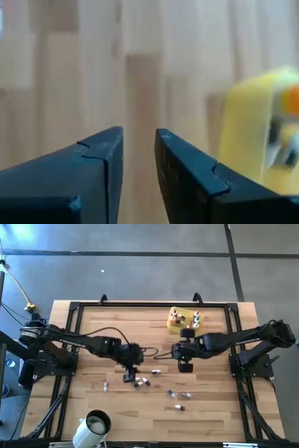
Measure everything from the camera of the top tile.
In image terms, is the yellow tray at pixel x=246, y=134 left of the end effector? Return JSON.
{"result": false}
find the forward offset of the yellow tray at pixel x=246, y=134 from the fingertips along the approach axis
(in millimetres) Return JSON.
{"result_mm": 140}
